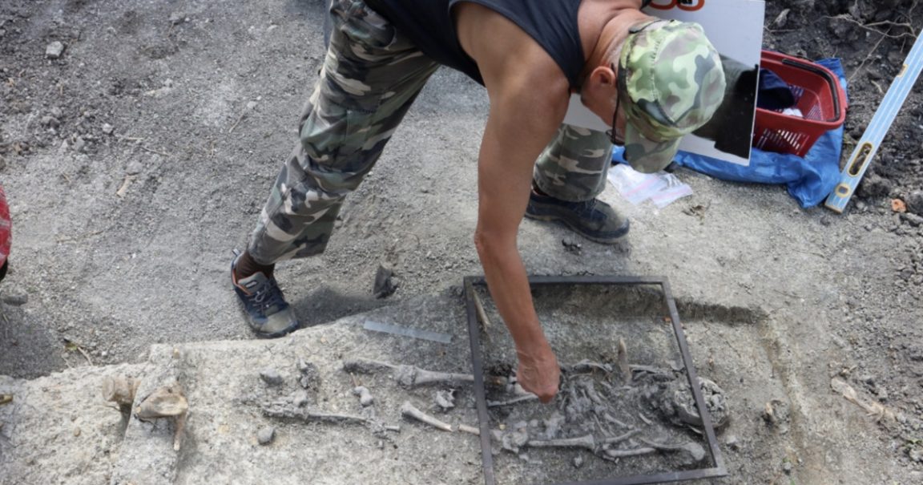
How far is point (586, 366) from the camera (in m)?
3.371
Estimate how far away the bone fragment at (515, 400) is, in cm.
317.5
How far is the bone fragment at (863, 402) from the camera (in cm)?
364.7
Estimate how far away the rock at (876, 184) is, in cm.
465.6
